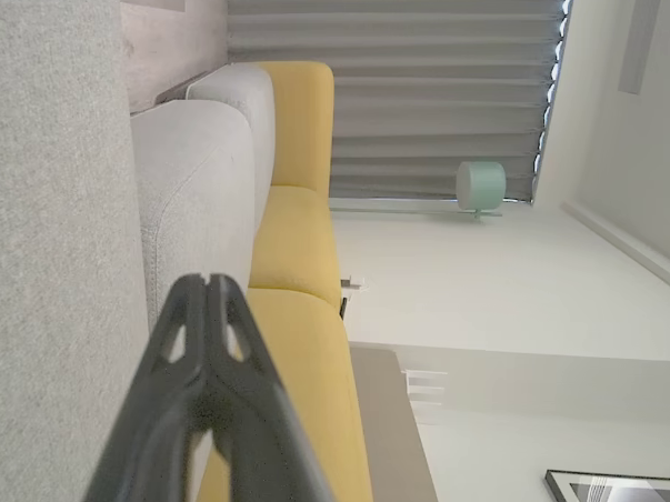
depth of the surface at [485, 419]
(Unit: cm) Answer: 221.4 centimetres.
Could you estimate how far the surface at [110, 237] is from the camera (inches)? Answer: Around 12.2 inches.
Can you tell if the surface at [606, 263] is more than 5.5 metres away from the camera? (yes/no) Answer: No
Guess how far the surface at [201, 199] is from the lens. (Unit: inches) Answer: Around 30.9 inches.
